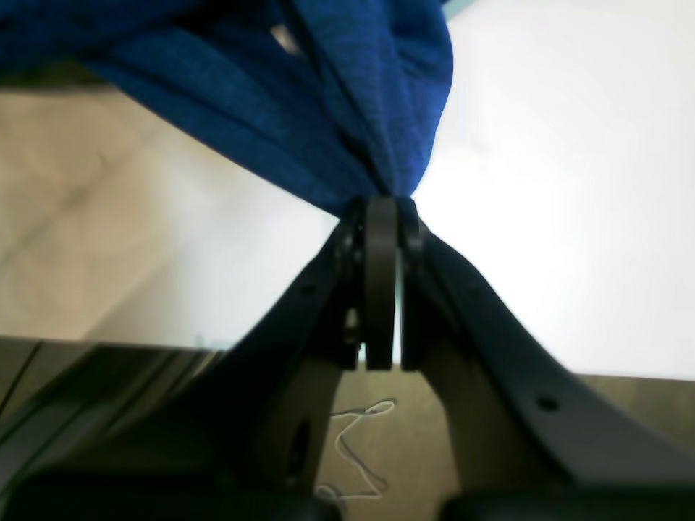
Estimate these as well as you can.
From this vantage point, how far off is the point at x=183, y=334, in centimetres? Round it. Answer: 23 cm
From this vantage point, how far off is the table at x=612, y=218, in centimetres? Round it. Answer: 19 cm
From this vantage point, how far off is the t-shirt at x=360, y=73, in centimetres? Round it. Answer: 14 cm
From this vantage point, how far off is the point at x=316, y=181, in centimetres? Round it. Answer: 16 cm
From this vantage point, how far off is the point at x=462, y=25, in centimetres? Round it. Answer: 17 cm
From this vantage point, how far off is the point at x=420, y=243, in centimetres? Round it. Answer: 9 cm
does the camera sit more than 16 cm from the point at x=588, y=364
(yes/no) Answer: yes
